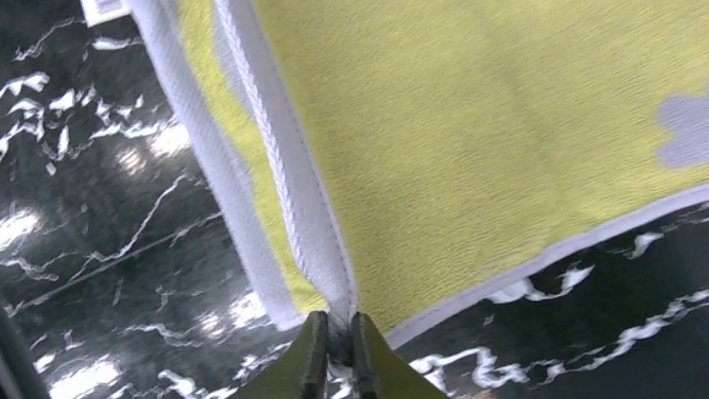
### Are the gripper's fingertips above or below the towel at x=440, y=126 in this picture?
Below

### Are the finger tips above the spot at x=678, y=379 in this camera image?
Yes

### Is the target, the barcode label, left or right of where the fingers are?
left

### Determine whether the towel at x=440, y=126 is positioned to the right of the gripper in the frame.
Yes

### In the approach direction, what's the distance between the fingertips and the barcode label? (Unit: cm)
16.9

